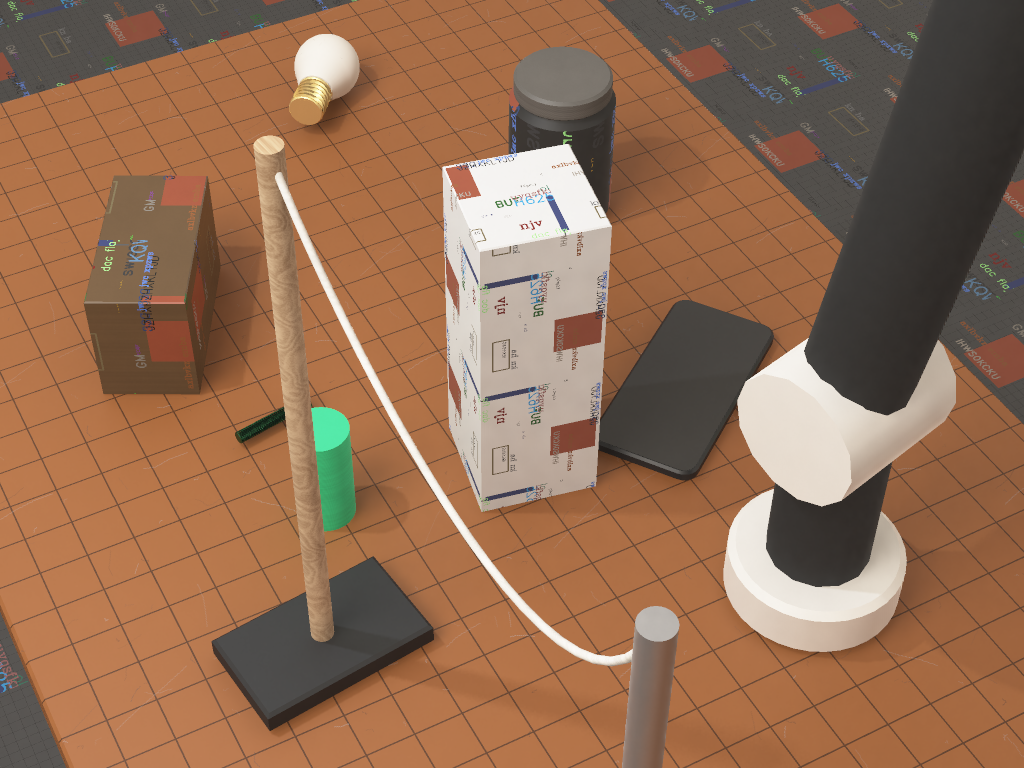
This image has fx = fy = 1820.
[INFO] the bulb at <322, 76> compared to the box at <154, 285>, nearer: The box
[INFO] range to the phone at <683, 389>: 1137 millimeters
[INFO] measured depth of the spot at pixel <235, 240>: 1246 millimeters
